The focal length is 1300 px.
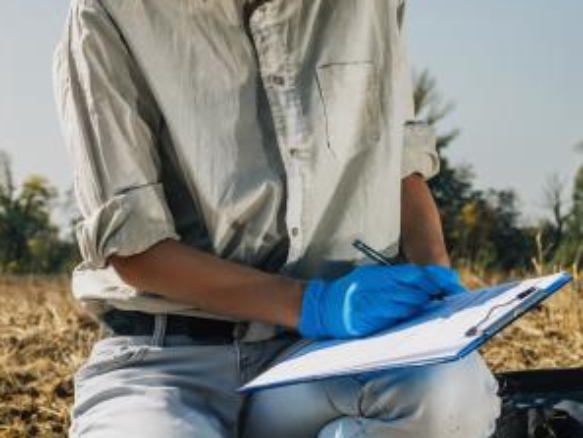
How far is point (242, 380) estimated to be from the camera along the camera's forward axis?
8.80 ft

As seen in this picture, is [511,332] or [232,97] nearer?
[232,97]

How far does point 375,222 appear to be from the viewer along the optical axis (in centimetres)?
278

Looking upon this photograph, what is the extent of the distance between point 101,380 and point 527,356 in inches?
111

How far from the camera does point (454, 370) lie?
2539mm

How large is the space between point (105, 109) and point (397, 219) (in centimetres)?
68

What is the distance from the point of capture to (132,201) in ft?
8.37

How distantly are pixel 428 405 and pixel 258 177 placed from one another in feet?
1.91

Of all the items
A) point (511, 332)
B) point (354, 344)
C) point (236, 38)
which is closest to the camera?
point (354, 344)

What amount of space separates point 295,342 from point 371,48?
0.65m

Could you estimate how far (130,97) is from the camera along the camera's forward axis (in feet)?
8.77

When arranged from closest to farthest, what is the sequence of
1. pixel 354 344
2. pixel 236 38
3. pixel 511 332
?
1. pixel 354 344
2. pixel 236 38
3. pixel 511 332

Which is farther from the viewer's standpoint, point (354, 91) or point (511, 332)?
point (511, 332)

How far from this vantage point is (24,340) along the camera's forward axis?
17.7ft

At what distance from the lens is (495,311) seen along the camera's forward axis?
6.93 ft

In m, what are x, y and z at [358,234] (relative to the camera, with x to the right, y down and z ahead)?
(0.14, 0.03, 2.74)

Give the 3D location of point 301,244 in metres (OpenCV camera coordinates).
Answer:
(0.02, 0.05, 2.65)

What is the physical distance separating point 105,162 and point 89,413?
20.0 inches

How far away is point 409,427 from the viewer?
2.51 m

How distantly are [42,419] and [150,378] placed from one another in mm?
1775

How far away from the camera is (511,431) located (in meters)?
2.88

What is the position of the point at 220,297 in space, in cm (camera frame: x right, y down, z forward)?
(-14, 15, 254)

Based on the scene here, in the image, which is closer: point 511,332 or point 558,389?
point 558,389
